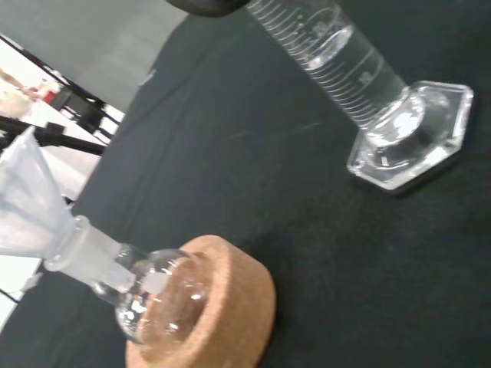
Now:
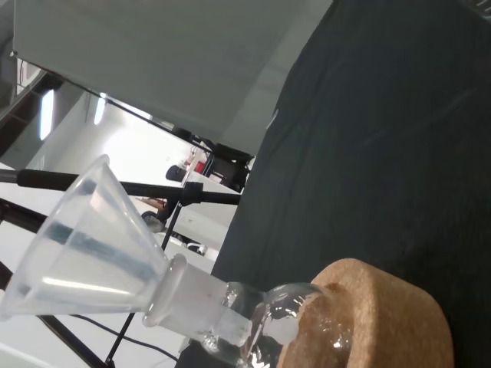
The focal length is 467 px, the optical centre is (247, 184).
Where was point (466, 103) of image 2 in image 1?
[316, 130]
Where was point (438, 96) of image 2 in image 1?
[298, 117]
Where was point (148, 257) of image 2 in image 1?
[60, 216]
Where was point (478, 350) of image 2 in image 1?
[289, 308]
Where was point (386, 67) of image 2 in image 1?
[263, 73]
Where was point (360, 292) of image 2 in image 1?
[220, 262]
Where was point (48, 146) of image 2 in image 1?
out of view
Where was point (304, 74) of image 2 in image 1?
[187, 44]
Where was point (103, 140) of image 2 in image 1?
out of view
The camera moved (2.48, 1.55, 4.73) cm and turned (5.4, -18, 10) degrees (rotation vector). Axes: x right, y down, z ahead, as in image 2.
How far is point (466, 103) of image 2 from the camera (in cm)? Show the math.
In image 1: (316, 130)
Lens distortion: small
With the camera's turn undone = (316, 130) rotated by (-5.4, 18, -10) degrees = (469, 145)
Shift in y = 145 - 103 = 42 px
Pixels from centre = 145 - 184 = -39 px
Depth = (focal length * move down - pixels from centre * move ahead) / shift = (467 * 1.55 - (-39) * 4.73) / 42 = (723.85 - (-184.47)) / 42 = 908.32 / 42 = 21.6 cm
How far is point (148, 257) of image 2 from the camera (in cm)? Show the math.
In image 1: (60, 216)
Lens distortion: small
With the camera's turn undone = (60, 216) rotated by (-5.4, 18, -10) degrees = (225, 275)
Shift in x = 225 - 148 = 77 px
Pixels from centre = 225 - 247 = -22 px
Depth = (focal length * move right - pixels from centre * move ahead) / shift = (467 * 2.48 - (-22) * 4.73) / 77 = (1158.16 - (-104.06)) / 77 = 1262.22 / 77 = 16.4 cm
